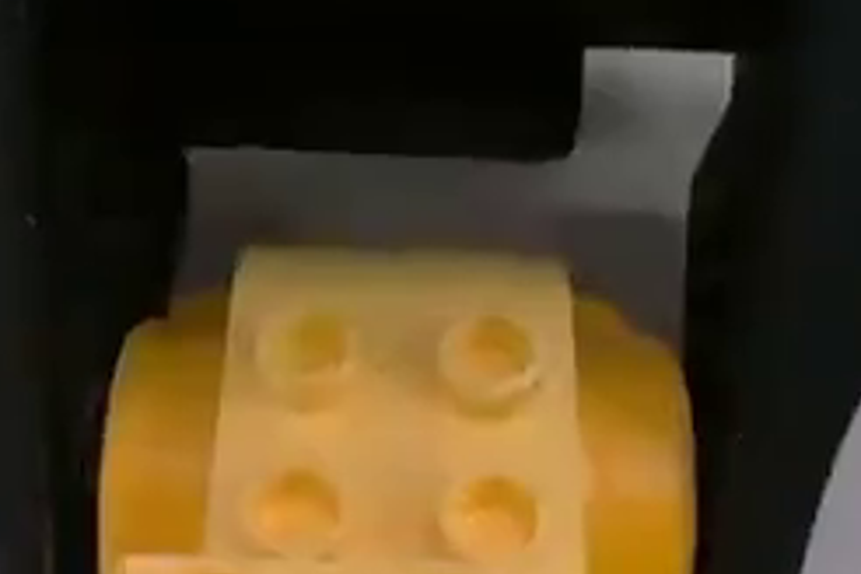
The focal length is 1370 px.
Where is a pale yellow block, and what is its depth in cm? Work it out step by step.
Location: (400, 414)
Endpoints: (218, 430), (581, 446)
Apparent span = √((581 − 218)² + (446 − 430)²) = 363 px
Physical span ≈ 3.1 cm
Distance from the camera = focal length × physical span / apparent span = 1370 × 3.1 / 363 = 11.7 cm
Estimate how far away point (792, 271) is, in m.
0.113
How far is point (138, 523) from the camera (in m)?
0.125
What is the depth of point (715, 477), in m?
0.123
